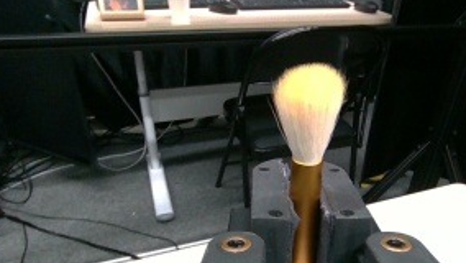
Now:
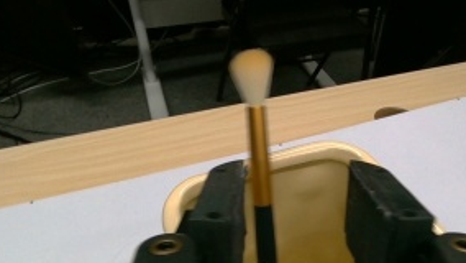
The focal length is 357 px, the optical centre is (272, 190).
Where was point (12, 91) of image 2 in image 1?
[24, 176]
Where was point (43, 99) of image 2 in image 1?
[52, 184]
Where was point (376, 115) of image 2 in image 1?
hidden
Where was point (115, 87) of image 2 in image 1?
[121, 173]
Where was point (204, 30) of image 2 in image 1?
[205, 118]
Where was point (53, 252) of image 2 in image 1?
out of view
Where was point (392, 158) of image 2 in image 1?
out of view
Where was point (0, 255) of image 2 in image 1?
out of view
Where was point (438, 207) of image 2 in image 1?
out of view
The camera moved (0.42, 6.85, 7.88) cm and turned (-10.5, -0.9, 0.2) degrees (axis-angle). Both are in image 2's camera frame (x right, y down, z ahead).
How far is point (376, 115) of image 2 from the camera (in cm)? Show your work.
Match in image 1: hidden, so can't triangulate
Estimated depth ≈ 38.4 cm
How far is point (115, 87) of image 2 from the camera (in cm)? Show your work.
Match in image 1: (121, 173)
Lens distortion: small
Without the rotation = (121, 173) rotated by (10.5, 0.9, -0.2) degrees = (124, 107)
Parallax in y = 107 − 87 = 20 px
Pixels from centre = 107 − 190 = -83 px
Depth = (focal length × move down − pixels from centre × move ahead) ÷ parallax = (357 × 6.85 − (-83) × 7.88) ÷ 20 = (2445.45 − (-654.04)) ÷ 20 = 3099.49 ÷ 20 = 155.0 cm
